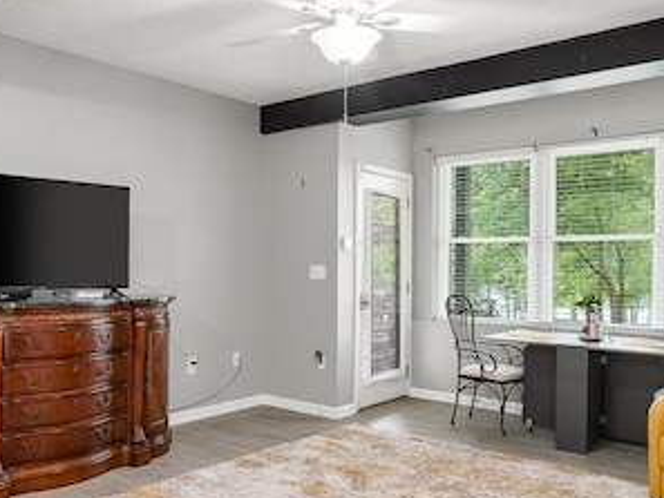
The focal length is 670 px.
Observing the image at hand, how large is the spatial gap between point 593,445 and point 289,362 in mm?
2482

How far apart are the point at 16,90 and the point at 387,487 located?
11.1 feet

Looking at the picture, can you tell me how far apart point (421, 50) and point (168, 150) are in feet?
6.73

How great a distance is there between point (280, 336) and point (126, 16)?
121 inches

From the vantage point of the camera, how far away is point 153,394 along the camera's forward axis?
4.33 m

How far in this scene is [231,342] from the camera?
18.6 feet

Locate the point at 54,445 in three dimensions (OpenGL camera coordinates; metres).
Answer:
(-1.60, -1.13, -3.73)

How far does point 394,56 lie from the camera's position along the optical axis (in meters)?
4.73

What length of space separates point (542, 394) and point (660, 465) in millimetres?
2168

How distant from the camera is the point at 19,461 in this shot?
3.59m

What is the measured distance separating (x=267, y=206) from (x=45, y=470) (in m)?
3.09

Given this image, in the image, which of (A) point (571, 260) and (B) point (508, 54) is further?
(A) point (571, 260)

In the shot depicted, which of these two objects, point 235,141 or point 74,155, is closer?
point 74,155

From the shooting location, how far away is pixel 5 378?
3543mm

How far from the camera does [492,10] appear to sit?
390 centimetres

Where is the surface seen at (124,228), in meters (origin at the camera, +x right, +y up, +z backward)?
(-1.41, 0.13, -4.45)

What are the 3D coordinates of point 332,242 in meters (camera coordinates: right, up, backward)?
(-0.01, 0.05, -5.64)

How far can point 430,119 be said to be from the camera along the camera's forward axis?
6498 mm

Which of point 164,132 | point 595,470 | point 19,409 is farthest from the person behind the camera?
point 164,132

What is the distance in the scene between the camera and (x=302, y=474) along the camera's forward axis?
3.98 metres

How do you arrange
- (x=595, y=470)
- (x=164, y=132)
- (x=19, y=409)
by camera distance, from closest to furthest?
(x=19, y=409)
(x=595, y=470)
(x=164, y=132)

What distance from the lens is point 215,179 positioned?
561cm

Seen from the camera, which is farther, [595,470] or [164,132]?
[164,132]
